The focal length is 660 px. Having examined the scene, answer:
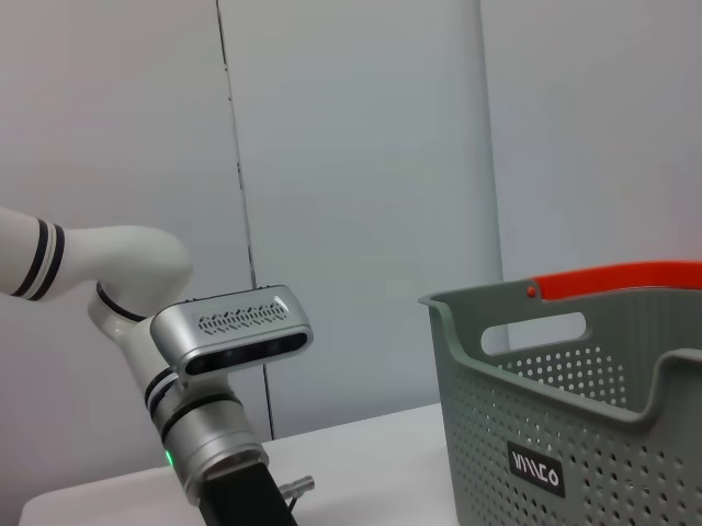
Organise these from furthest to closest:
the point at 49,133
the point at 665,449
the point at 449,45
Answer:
the point at 449,45, the point at 49,133, the point at 665,449

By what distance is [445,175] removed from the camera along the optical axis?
932 mm

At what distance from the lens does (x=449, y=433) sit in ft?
1.75

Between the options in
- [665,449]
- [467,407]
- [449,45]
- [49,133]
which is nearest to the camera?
[665,449]

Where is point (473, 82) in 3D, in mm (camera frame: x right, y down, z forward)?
(161, -254, 926)

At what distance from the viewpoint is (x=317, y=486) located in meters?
0.69

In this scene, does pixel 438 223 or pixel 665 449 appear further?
pixel 438 223

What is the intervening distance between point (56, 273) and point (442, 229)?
550mm

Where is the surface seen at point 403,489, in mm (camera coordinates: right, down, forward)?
(45, 220, 655)

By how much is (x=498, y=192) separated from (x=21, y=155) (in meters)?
0.61

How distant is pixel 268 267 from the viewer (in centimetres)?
88.1

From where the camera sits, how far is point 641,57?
0.67 metres

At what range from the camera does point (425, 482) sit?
26.16 inches

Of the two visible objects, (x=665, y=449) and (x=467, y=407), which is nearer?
(x=665, y=449)

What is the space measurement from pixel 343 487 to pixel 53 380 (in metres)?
0.39

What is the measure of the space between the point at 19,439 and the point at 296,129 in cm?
51.1

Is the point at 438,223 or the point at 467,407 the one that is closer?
the point at 467,407

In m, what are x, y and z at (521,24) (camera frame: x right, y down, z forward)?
(0.204, -0.299, 0.832)

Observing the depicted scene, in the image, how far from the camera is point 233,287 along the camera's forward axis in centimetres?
87.1

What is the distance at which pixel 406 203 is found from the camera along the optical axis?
0.92 metres

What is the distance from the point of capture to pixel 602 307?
629 millimetres

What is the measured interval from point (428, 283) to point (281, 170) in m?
0.26

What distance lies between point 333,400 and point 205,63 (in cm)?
47.7
